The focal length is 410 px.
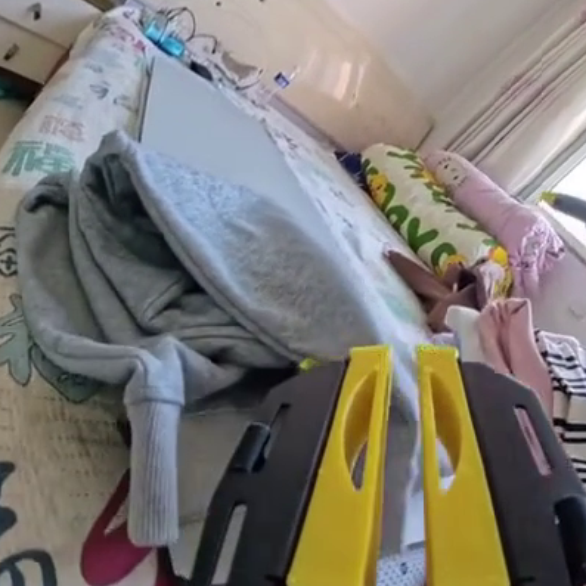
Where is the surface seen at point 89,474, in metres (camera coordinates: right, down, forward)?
(-0.124, 0.099, 0.218)

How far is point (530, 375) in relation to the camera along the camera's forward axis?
61.4 centimetres

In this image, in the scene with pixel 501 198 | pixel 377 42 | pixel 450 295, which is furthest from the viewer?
pixel 377 42

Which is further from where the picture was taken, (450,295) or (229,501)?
(450,295)

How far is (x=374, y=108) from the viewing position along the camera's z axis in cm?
258.1

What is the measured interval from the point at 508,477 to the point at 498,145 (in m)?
2.65

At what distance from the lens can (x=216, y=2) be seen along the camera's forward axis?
1.88m

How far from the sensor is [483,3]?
2.21m

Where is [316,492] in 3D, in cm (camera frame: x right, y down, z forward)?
(0.3, 3.8, 7.5)

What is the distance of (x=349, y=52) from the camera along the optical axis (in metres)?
2.30

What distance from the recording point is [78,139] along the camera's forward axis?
54.9 cm

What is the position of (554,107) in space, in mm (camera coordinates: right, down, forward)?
(1480, -1177, 2016)

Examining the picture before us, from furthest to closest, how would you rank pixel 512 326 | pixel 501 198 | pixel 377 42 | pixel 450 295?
pixel 377 42, pixel 501 198, pixel 450 295, pixel 512 326

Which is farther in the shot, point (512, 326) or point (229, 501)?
point (512, 326)

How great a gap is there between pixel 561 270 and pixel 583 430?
160.0cm

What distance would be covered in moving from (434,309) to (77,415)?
87.4 cm

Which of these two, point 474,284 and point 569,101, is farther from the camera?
point 569,101

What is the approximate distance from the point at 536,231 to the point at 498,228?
0.17 m

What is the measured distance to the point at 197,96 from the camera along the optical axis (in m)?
1.21

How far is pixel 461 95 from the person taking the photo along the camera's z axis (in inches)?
102.54

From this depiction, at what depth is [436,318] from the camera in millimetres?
951

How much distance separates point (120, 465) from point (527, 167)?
8.344 feet

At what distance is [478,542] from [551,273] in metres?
2.22
